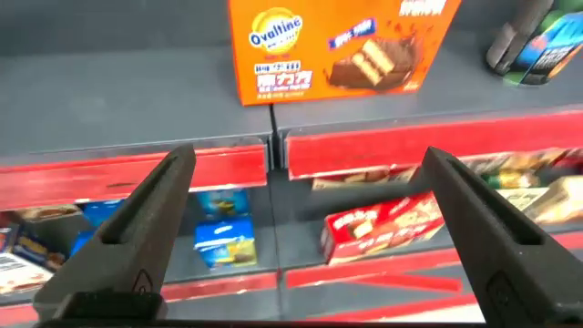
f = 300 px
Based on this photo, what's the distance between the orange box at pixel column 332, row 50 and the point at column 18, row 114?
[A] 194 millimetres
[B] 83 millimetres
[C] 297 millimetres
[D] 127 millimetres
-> C
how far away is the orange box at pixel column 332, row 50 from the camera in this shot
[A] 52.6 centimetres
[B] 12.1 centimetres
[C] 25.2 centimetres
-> C
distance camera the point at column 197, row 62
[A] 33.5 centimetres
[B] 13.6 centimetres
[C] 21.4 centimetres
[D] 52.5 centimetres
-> A
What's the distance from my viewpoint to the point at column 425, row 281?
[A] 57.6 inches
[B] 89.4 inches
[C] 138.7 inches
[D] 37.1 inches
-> D
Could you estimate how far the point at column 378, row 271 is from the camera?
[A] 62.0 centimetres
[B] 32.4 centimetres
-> A
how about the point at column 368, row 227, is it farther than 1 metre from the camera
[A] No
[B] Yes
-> A
